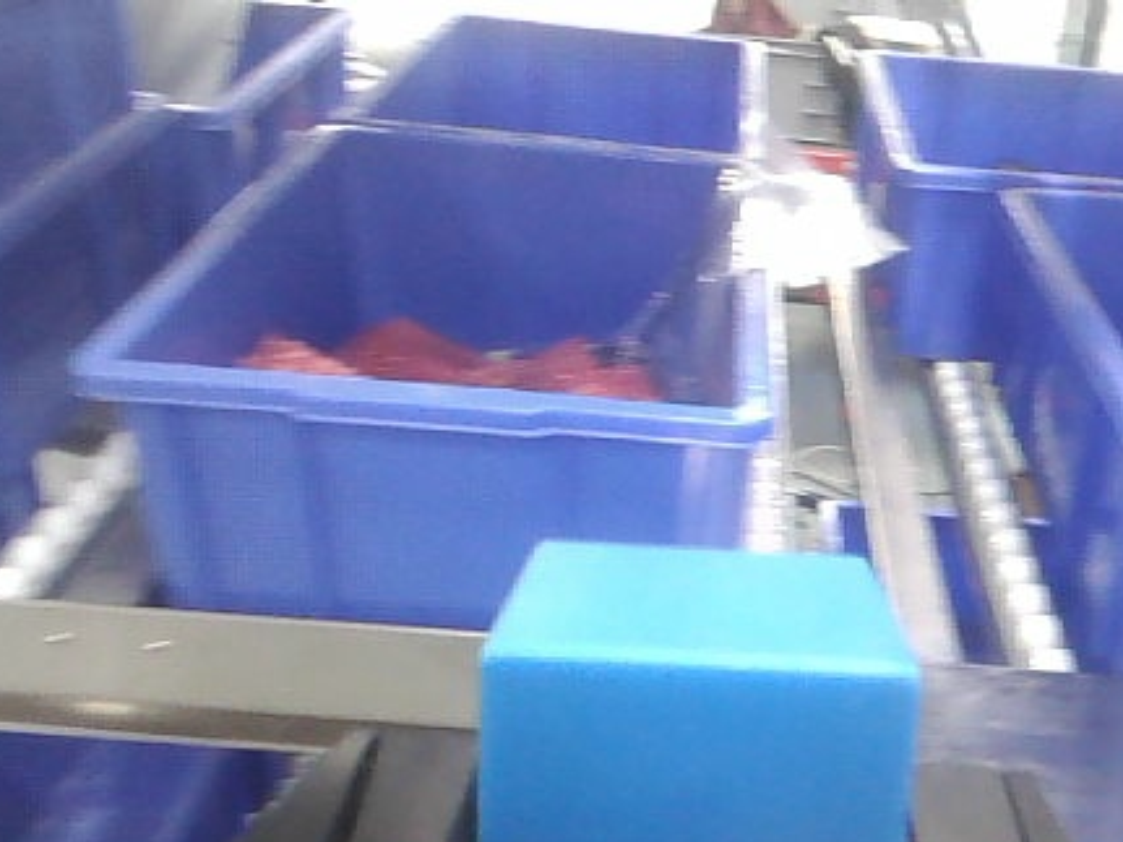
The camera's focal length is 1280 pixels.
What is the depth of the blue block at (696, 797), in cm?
10.2
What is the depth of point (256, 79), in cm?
113.1
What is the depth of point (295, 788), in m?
0.106
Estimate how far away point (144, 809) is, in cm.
131.4
